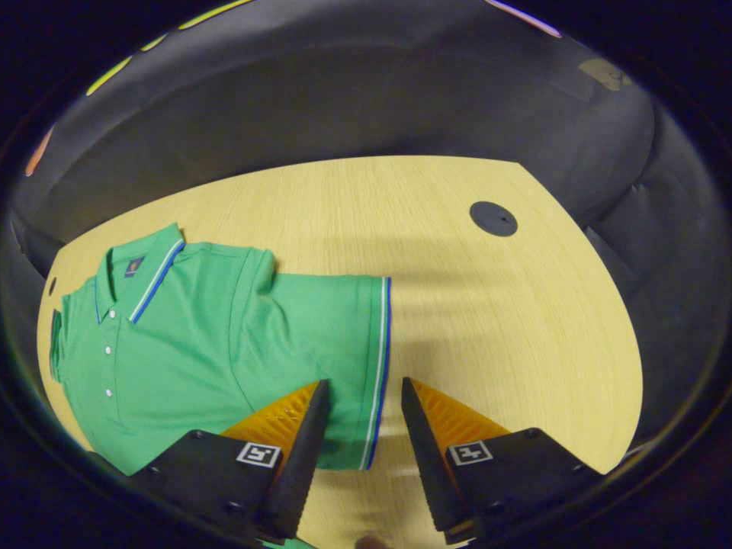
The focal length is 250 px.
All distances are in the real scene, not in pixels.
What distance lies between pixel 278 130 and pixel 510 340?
1.118ft

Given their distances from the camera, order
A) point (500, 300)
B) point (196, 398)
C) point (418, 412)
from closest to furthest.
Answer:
point (418, 412) → point (196, 398) → point (500, 300)

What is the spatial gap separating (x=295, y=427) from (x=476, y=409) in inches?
4.37

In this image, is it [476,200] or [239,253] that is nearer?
[239,253]

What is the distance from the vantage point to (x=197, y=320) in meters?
0.160

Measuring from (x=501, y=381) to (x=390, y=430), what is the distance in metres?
0.081

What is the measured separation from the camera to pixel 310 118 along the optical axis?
23.2 centimetres

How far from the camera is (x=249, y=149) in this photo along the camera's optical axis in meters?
0.252

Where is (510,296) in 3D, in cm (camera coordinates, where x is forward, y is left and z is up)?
(17.2, -11.6, -1.9)

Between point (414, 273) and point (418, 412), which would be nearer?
point (418, 412)

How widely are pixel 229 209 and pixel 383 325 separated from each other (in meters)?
0.219

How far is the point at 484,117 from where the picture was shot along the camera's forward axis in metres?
0.243

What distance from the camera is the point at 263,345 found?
0.151 m

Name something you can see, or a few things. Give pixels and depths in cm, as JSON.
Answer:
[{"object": "table", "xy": [479, 320], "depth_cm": 16.1}]

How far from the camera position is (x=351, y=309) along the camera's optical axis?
168 millimetres

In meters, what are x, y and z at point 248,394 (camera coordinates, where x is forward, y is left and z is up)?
(0.129, 0.076, -0.088)

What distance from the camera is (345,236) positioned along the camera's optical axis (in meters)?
0.209

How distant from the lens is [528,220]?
0.745ft
